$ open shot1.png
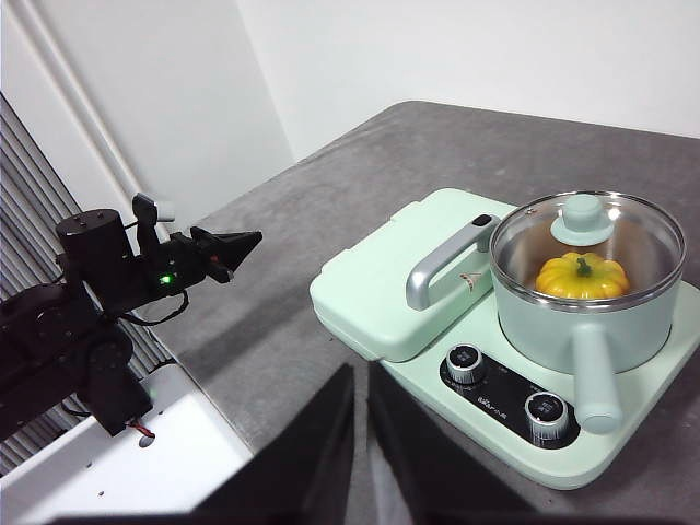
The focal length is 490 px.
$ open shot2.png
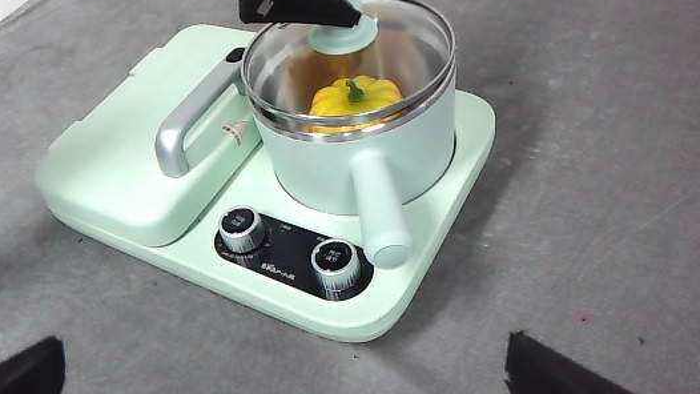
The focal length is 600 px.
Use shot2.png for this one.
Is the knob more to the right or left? Left.
